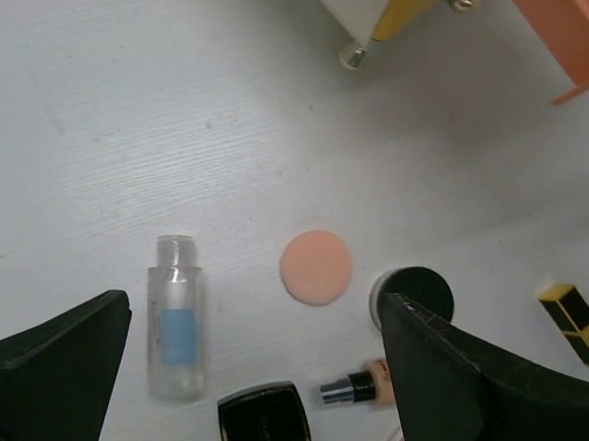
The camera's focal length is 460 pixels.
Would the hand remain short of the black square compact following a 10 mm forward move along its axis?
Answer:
Yes
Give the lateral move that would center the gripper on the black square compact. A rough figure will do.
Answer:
3 mm right
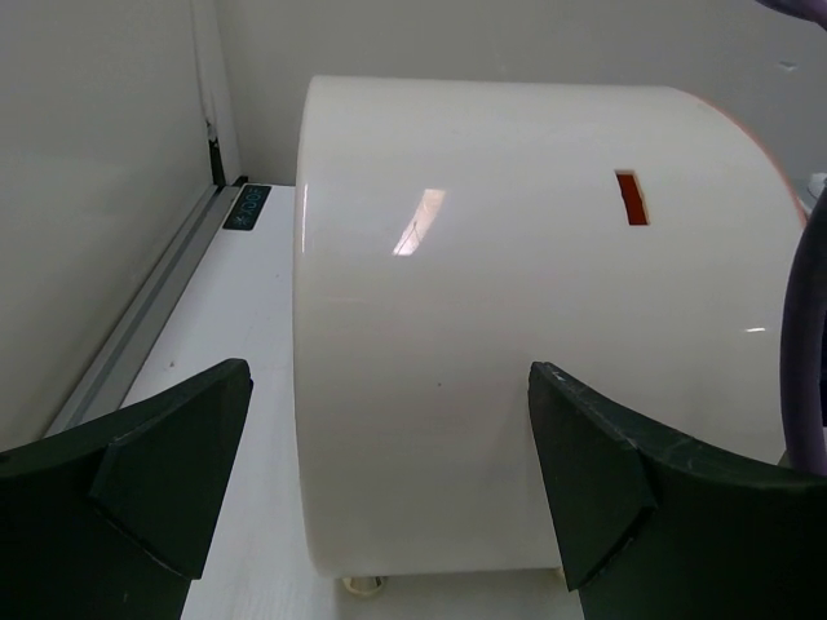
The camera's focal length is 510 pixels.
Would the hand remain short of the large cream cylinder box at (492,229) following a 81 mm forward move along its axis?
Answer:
No
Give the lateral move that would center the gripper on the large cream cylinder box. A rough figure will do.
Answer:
32 mm right
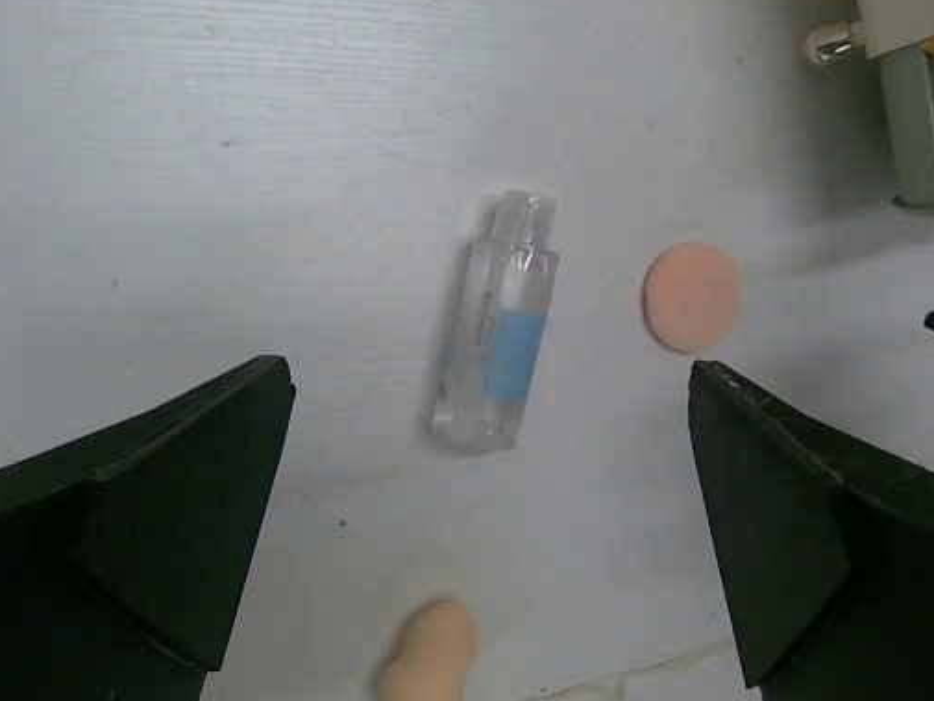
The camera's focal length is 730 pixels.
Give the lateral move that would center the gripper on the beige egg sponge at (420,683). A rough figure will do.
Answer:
36 mm left
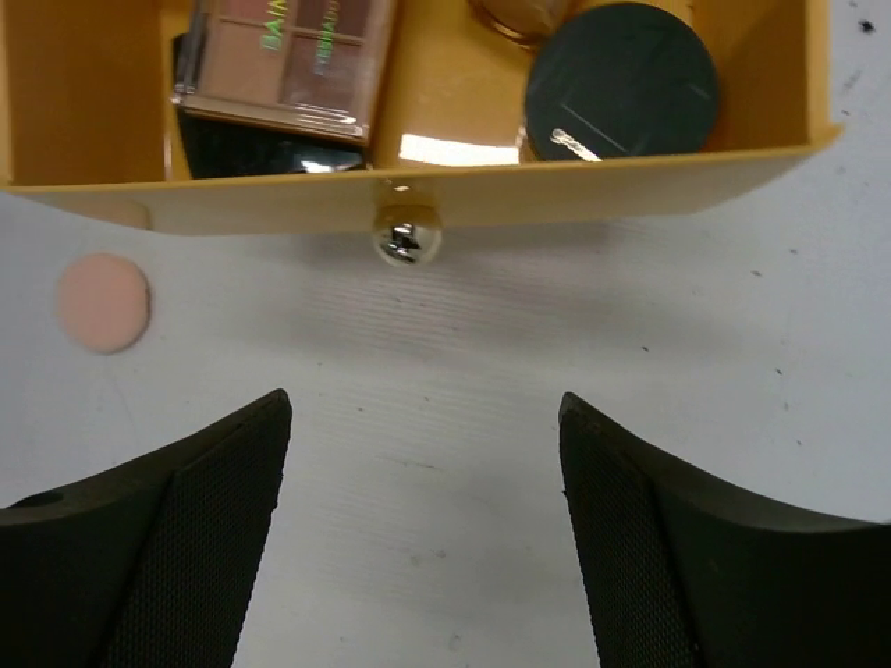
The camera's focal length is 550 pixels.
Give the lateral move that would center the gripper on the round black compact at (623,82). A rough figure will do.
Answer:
63 mm right
